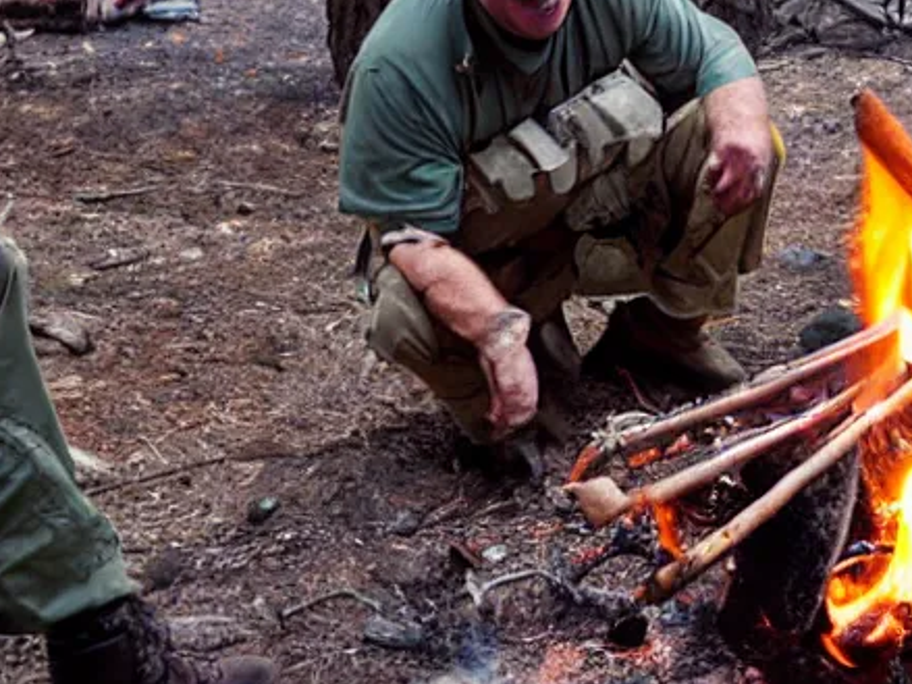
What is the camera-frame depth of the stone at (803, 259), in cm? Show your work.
Edge pixels: (775, 257), (830, 257)
True size parallel to the image plane: about 19.0 cm
Size in pixels = 830 - 775 = 55 px
Focal length: about 1460 px
Distance from the camera = focal length * true size / size in pixels = 1460 * 19.0 / 55 = 504.4 cm
